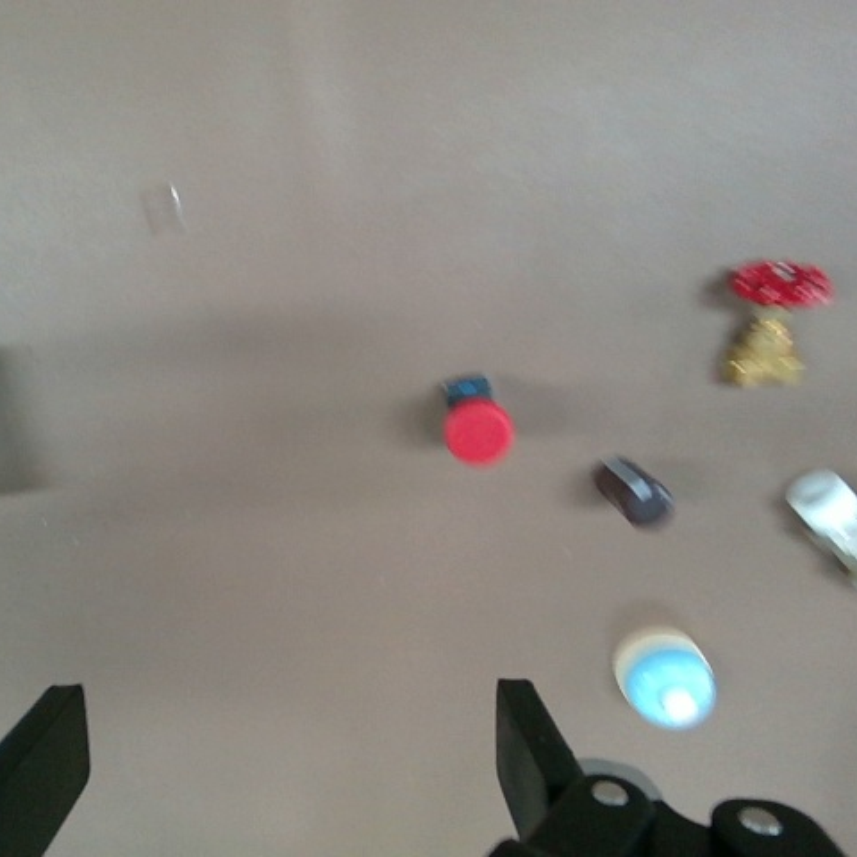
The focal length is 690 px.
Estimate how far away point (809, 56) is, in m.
0.387
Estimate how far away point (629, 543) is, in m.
0.484
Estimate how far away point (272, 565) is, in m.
0.520
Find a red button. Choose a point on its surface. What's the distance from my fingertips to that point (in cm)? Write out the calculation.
Where the fingertips would meet: at (296, 697), depth ~ 16.4 cm
Red button: at (479, 427), depth ~ 39.5 cm
Forward = object depth - fingertip depth = 39.5 - 16.4 = 23.1 cm
Right of the fingertips ~ 9.0 cm
Down from the fingertips ~ -6.7 cm
Straight-line distance = sqrt(forward**2 + right**2 + down**2) = sqrt(23.1**2 + 9.0**2 + (-6.7)**2) = 25.7 cm
